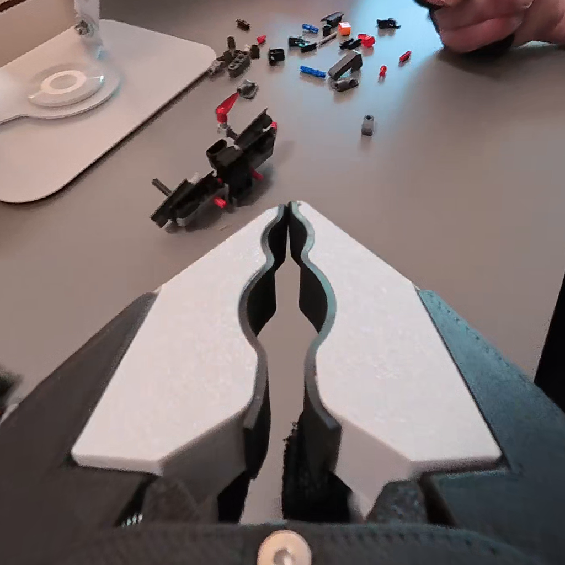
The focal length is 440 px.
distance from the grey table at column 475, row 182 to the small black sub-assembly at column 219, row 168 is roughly 16.6 centimetres
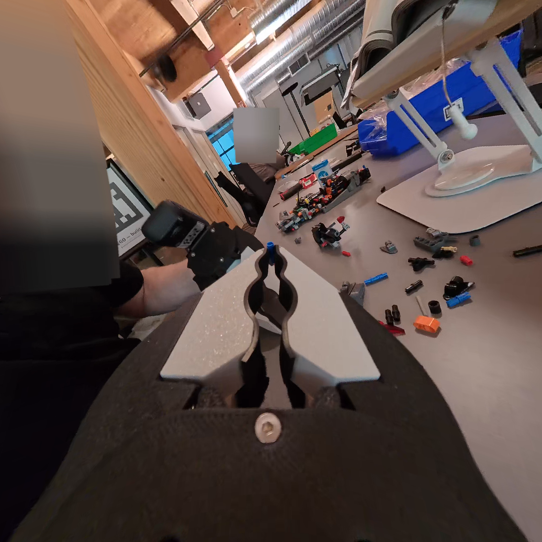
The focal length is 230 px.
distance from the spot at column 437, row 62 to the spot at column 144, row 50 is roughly 559.2 centimetres
